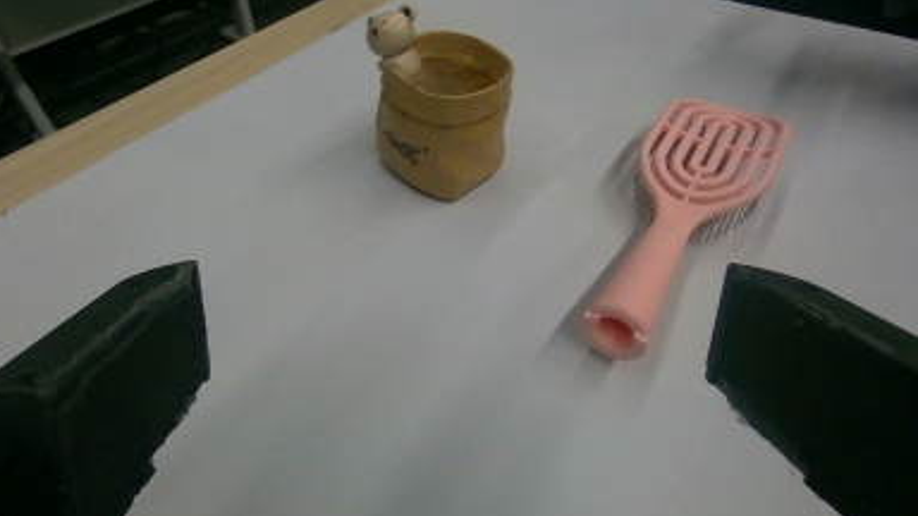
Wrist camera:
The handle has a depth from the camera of 23.2 cm.
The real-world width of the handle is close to 2.4 cm.
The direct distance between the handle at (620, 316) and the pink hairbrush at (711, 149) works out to 15.7 cm.
